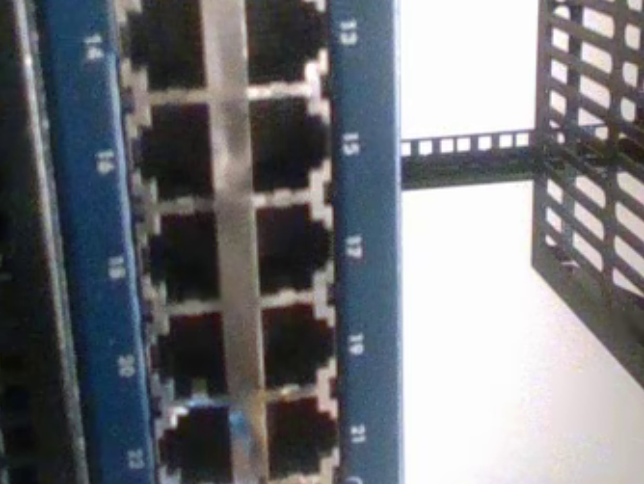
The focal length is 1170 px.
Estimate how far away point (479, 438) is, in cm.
363.2
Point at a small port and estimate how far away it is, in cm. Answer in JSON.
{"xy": [294, 245], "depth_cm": 15.9}
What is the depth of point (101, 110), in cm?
14.5
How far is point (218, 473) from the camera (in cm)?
16.7
